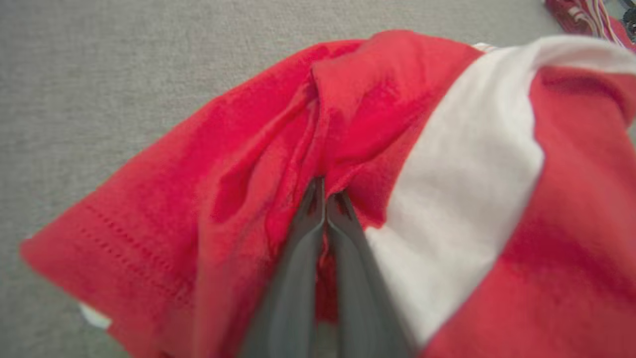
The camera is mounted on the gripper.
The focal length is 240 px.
Give the depth of the garment located at 258,164 relative to the camera. Tell me briefly.
Close to 9.9 centimetres.
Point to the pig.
This image doesn't seem to have a pig in it.
What's the as-the-crow-flies distance from point 270,192 to point 95,343? Tell me briefly.
Around 7.3 centimetres.
